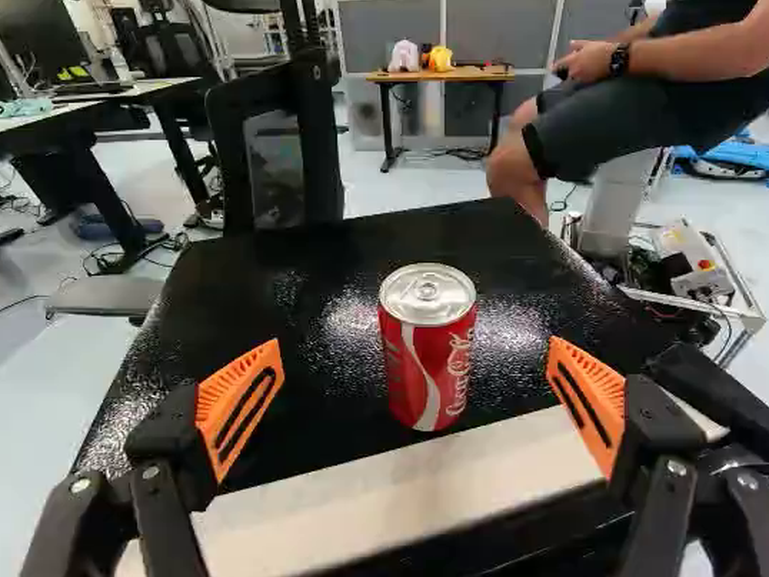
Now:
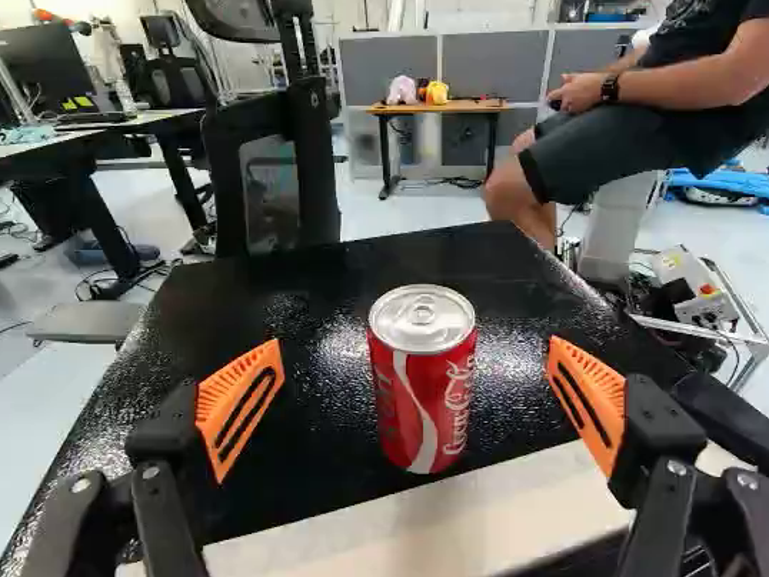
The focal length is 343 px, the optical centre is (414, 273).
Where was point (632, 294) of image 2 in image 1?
[631, 269]
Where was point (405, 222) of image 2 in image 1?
[406, 195]
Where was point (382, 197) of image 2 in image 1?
[384, 170]
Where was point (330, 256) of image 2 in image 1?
[337, 233]
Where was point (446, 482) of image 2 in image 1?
[448, 438]
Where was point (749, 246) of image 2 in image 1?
[753, 220]
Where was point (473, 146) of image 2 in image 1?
[477, 116]
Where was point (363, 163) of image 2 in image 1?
[364, 134]
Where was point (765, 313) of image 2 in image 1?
[761, 288]
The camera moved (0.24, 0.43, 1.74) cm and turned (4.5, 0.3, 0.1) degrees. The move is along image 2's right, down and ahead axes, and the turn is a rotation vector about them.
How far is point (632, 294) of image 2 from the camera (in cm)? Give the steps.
In image 1: (631, 269)
Lens distortion: small
With the camera's turn undone = (631, 269) rotated by (-4.5, -0.3, -0.1) degrees = (629, 296)
Parallax in x = 629 - 632 = -3 px, too small to triangulate
Depth by eye ~ 111.3 cm
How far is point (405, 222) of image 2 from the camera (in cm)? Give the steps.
In image 1: (406, 195)
Lens distortion: small
With the camera's turn undone = (406, 195) rotated by (-4.5, -0.3, -0.1) degrees = (404, 223)
Parallax in x = 404 - 405 = -1 px, too small to triangulate
Depth by eye ~ 253.6 cm
